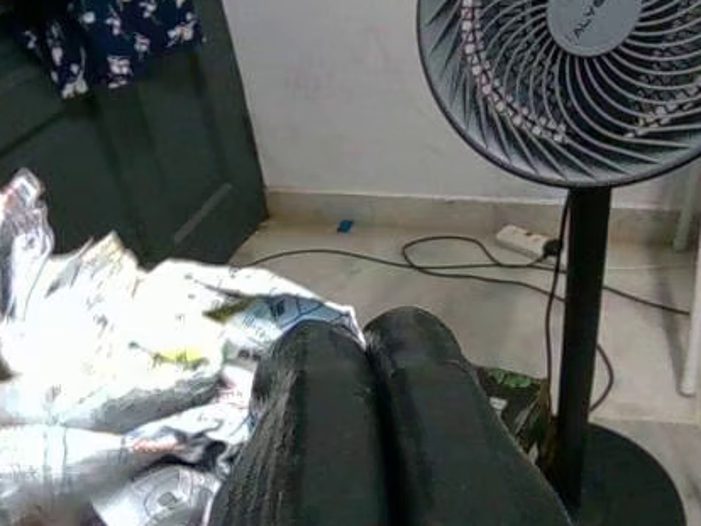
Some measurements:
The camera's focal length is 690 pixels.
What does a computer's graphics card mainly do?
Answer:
It processes and produces the images shown on the screen.
Work out how far the surface at <12, 41> is from the camera's viewpoint. (Unit: centimeters) Digits only.
Answer:
96.0
Which is nearer to the camera, would you say: the wrapper at <75, 406> or the surface at <684, 445>?
Answer:
wrapper at <75, 406>
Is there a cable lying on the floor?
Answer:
Yes, a dark cable runs across the floor.
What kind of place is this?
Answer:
It is an indoor room with a pale tiled floor and a white wall.
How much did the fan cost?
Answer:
Can't tell from the photo.
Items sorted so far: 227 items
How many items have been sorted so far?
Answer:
So far, 227 items have been sorted.
